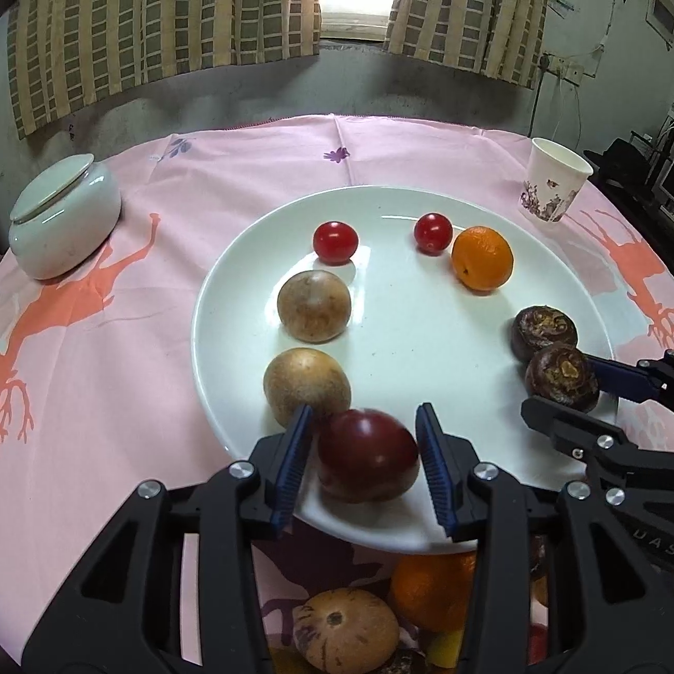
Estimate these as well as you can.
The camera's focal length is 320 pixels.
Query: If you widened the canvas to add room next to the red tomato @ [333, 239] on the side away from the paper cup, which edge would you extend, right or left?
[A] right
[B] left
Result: B
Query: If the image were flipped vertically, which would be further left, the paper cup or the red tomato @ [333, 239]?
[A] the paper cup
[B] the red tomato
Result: B
